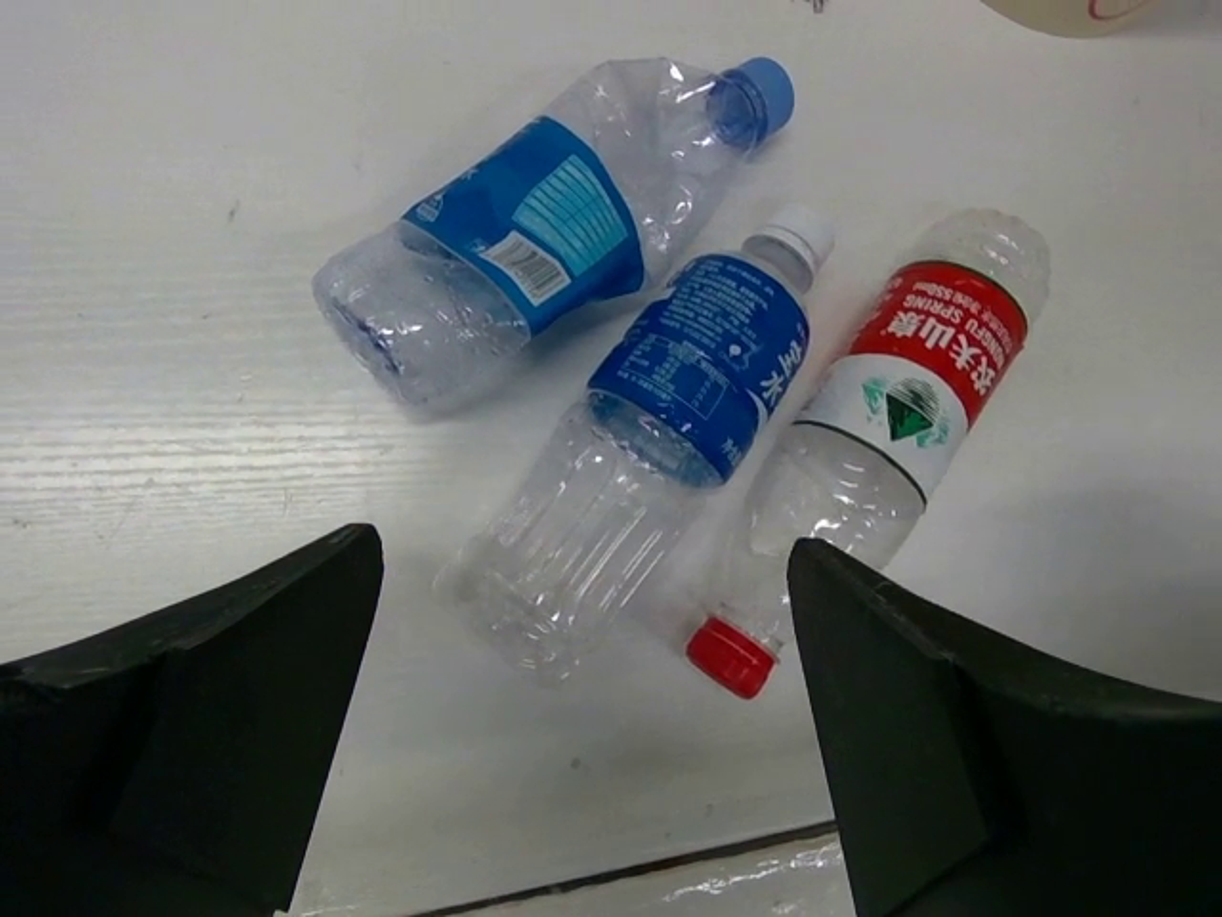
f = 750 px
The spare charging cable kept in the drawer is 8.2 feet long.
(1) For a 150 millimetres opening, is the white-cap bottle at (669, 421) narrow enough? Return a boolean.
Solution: true
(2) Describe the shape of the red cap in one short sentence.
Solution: It is a short cylinder.
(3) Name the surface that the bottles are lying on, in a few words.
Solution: A whitish, glossy flat surface
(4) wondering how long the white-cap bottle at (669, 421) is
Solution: 213 millimetres
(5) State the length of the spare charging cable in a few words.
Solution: 8.2 feet
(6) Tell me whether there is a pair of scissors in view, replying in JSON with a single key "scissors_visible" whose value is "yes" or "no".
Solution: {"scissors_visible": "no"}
